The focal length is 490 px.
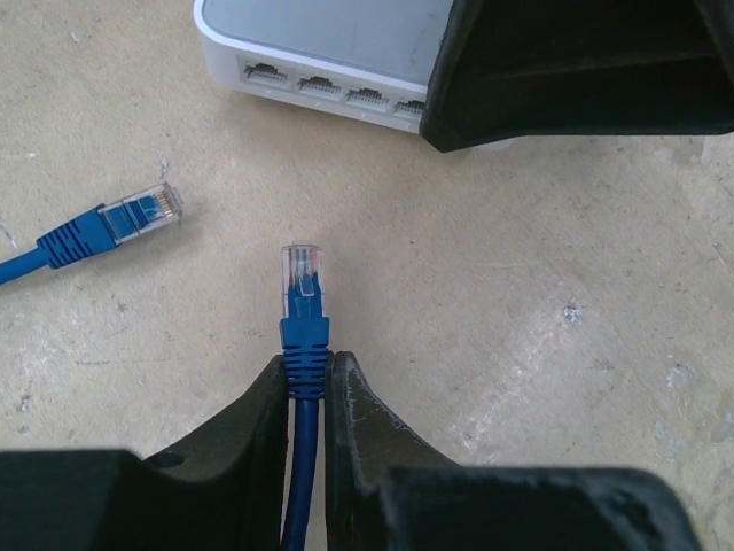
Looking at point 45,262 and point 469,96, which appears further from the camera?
point 45,262

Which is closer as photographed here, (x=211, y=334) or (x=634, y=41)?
(x=634, y=41)

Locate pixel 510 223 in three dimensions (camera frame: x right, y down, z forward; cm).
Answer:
(5.2, -1.9, 18.1)

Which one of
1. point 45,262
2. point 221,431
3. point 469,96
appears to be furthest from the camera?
point 45,262

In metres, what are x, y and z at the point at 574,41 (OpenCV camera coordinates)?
(0.039, -0.044, 0.094)

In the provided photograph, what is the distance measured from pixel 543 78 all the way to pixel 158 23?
142 millimetres

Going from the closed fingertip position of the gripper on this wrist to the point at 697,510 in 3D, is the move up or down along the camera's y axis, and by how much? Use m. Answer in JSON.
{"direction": "down", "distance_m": 0.057}

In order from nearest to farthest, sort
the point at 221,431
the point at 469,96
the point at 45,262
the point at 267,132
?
the point at 221,431, the point at 469,96, the point at 45,262, the point at 267,132

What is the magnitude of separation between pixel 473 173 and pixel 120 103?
0.421 feet

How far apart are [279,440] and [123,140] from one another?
4.92 inches

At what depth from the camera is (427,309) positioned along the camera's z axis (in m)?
0.173

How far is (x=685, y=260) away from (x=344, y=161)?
131mm

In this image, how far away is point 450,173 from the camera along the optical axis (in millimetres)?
181

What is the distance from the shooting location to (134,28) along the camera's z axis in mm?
174

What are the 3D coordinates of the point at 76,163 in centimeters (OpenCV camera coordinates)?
(-10.1, -3.9, 16.5)

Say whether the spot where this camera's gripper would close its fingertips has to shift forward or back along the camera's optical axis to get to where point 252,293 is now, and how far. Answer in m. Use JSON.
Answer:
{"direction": "forward", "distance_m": 0.019}

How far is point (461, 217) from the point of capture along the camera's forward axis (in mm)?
179

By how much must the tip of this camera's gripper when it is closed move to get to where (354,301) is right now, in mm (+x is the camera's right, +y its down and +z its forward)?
(11, -17, 23)

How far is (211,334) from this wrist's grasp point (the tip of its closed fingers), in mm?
41

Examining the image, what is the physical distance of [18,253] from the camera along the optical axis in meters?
0.159

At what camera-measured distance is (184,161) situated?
17.0 centimetres

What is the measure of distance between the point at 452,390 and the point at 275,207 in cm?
8.8

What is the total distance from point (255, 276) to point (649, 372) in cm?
14.4

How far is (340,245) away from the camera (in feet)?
0.566

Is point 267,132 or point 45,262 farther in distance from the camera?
point 267,132

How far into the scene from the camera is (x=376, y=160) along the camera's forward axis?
0.178 meters

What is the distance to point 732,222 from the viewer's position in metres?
0.191
